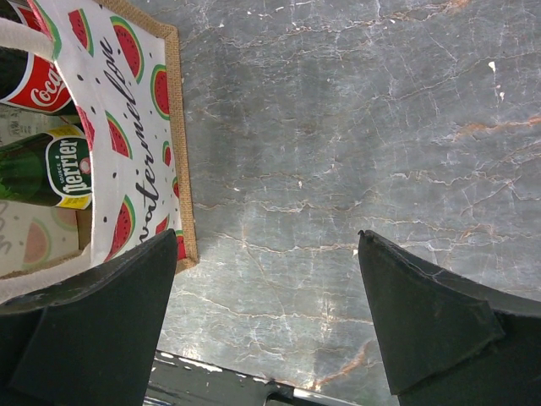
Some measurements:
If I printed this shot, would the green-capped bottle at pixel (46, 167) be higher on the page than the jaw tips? Yes.
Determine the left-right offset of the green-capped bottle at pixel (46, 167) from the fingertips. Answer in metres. To be in line with the green-capped bottle at pixel (46, 167), the fingertips should slide 0.126 metres left.
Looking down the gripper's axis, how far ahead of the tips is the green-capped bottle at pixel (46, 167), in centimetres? The forward distance from the fingertips along the approach axis to the green-capped bottle at pixel (46, 167) is 5.3 centimetres.
